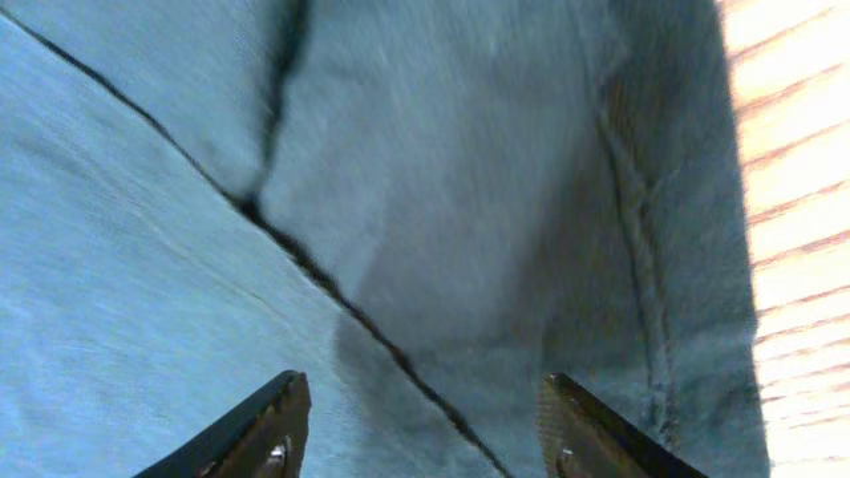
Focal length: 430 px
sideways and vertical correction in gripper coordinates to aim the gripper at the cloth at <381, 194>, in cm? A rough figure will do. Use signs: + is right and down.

-1, -4

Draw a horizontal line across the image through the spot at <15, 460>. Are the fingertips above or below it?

above

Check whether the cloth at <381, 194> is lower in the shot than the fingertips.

no

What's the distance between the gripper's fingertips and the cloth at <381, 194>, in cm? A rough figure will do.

5

